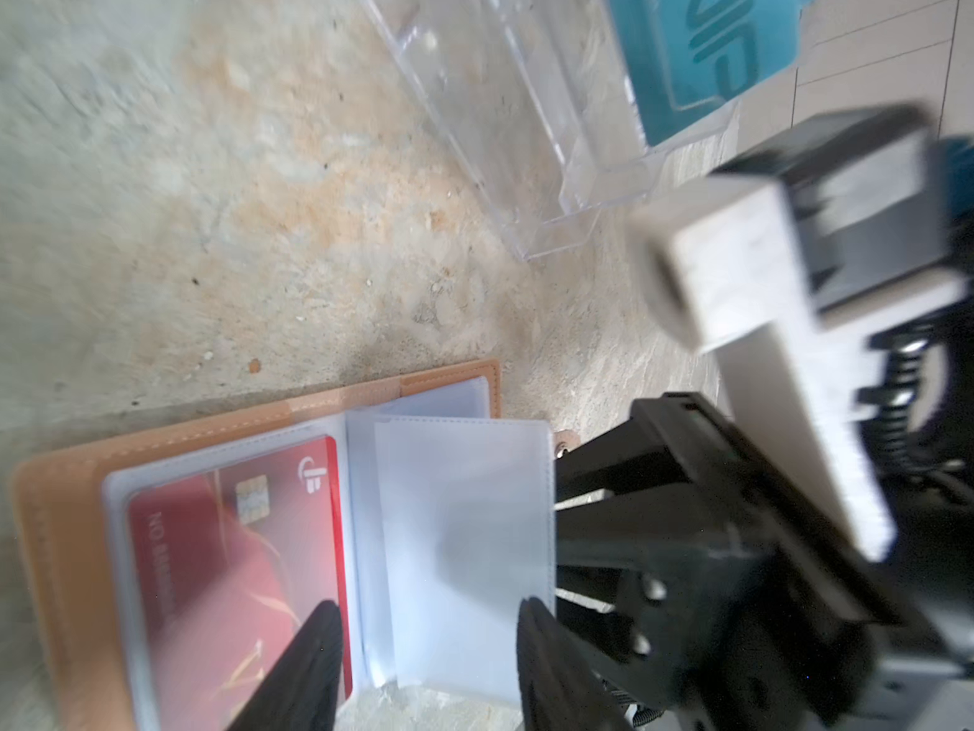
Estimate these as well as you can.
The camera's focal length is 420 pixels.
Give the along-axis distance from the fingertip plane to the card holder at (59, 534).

6 mm

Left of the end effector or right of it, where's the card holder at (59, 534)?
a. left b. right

a

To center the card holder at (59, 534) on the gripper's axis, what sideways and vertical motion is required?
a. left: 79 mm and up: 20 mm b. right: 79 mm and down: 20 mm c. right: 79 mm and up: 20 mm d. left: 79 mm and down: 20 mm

a

